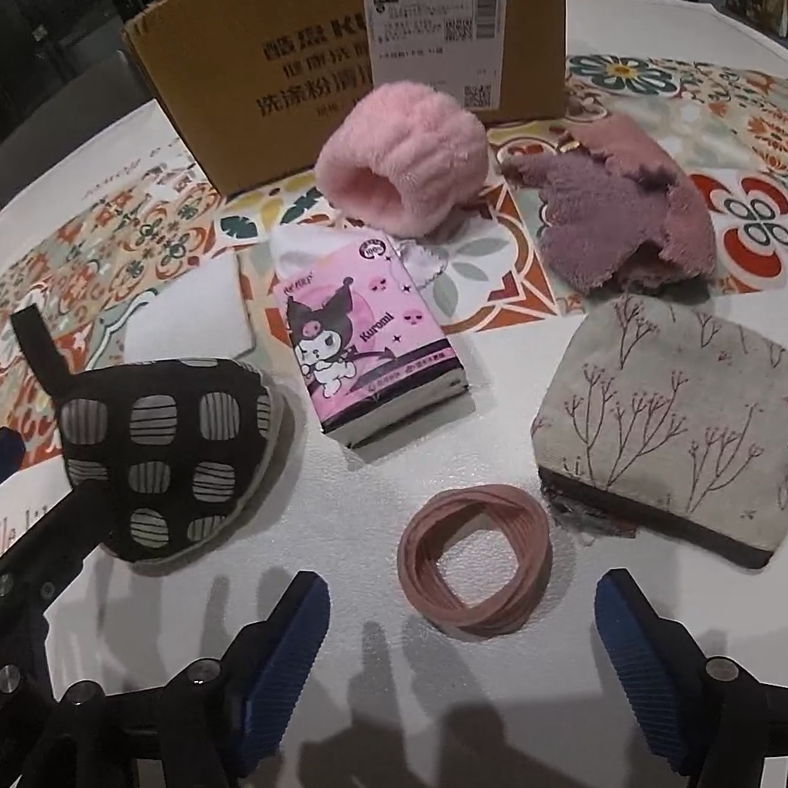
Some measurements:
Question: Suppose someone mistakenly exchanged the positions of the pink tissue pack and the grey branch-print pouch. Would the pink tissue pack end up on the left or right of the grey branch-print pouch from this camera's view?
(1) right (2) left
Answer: (1) right

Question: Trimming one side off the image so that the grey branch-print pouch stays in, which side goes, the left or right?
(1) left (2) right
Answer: (1) left

